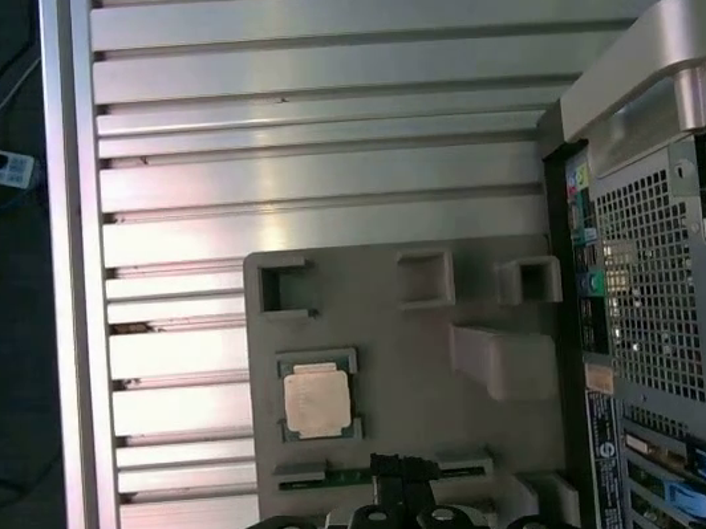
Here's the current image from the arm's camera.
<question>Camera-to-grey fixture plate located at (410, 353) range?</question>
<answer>0.364 metres.</answer>
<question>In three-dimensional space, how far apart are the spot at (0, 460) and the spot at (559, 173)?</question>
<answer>1.330 metres.</answer>
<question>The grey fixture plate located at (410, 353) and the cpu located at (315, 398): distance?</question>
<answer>0.073 metres.</answer>
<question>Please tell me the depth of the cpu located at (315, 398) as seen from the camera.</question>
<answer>0.348 metres.</answer>
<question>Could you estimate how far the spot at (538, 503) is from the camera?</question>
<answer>0.324 metres.</answer>
